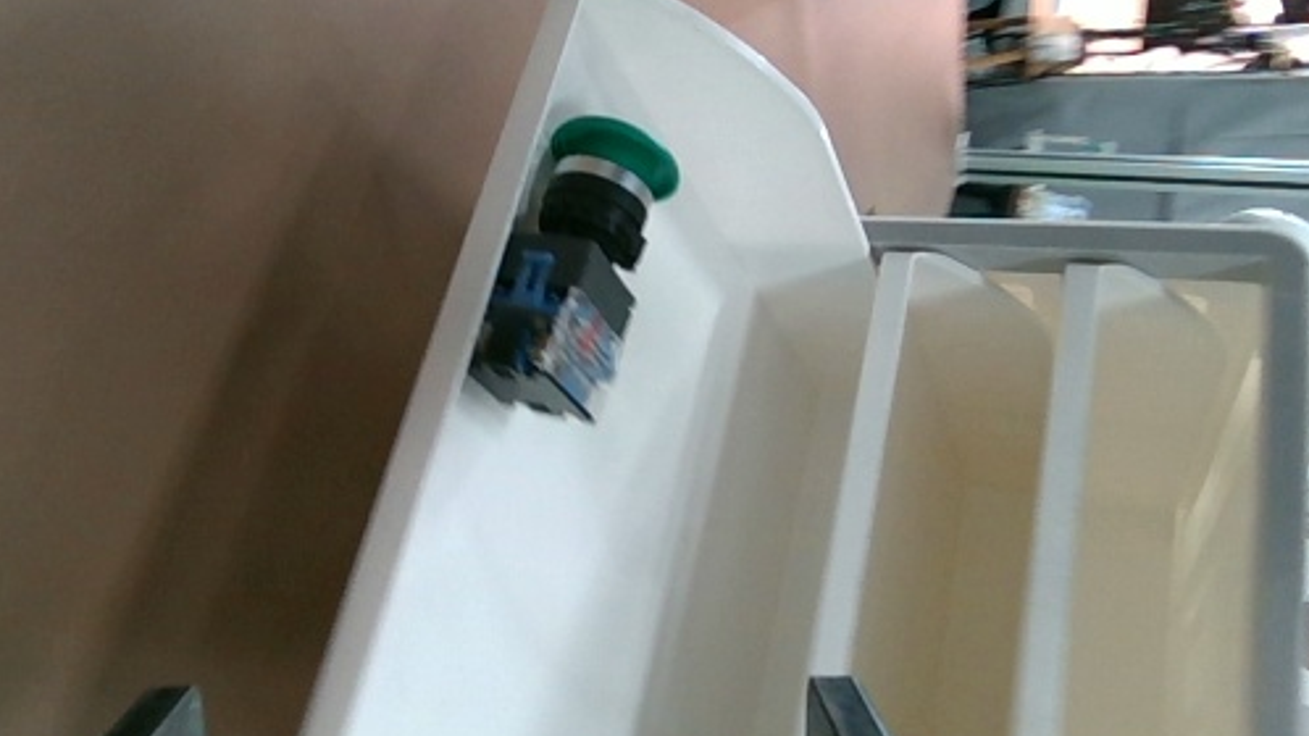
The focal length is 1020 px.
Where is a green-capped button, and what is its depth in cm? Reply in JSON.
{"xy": [629, 148], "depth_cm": 29.4}
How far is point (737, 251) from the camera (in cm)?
42.5
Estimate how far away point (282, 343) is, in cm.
31.9
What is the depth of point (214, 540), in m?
0.301
